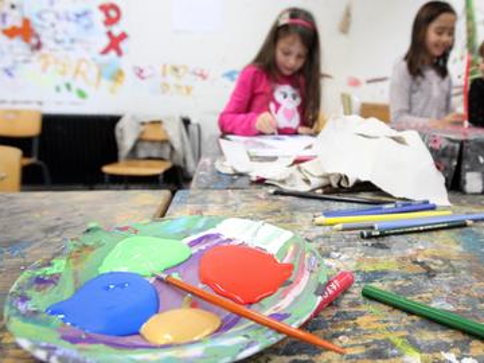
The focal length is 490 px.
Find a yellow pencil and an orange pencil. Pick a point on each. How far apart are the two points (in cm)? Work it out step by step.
Yellow pencil: at (375, 217), depth: about 61.3 cm
Orange pencil: at (249, 313), depth: about 37.6 cm
Gap across the image: about 15.4 cm
Depth gap = 61.3 - 37.6 = 23.7 cm
Distance = sqrt(gap across the image^2 + depth gap^2) = sqrt(15.4^2 + 23.7^2) = 28.3 cm
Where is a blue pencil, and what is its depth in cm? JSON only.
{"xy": [432, 221], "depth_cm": 60.0}
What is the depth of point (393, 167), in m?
0.743
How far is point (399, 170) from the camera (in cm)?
73.9
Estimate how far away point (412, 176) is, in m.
0.729
